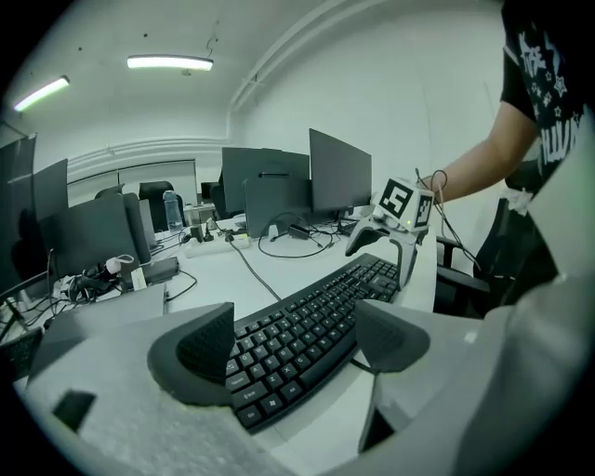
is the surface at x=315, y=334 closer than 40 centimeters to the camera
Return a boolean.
True
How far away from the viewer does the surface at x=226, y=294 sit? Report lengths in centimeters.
26.9 centimeters.
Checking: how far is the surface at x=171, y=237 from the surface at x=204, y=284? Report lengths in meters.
0.561 meters.
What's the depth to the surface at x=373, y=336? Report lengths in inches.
2.4 inches.
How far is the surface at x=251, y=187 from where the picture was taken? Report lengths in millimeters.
495 millimeters.
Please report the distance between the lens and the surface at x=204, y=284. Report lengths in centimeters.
29.2 centimeters.
